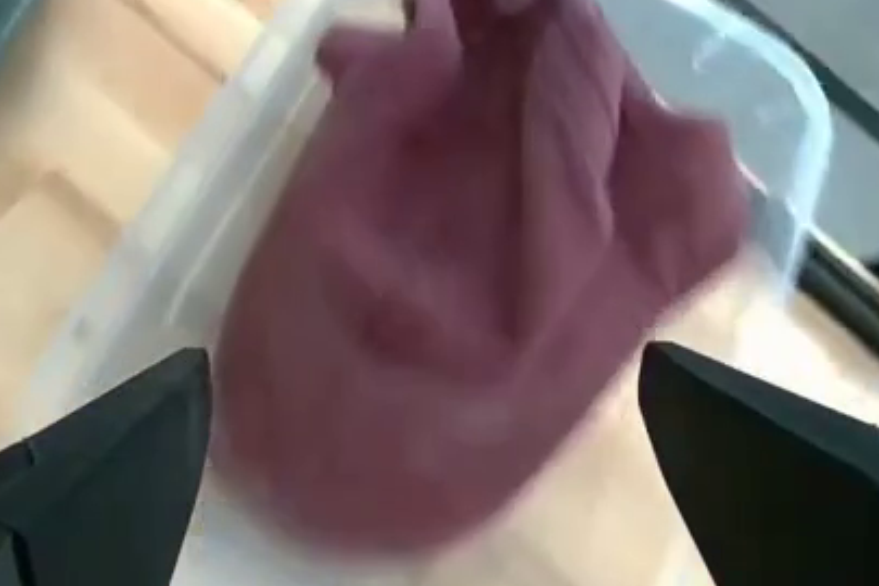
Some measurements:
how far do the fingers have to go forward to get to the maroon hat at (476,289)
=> 5.2 inches forward.
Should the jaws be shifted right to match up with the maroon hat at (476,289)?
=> yes
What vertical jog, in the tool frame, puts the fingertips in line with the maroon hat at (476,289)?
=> 1.5 inches down.
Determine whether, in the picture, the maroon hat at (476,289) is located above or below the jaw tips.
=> Above.
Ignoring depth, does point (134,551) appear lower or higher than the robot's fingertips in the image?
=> Lower.
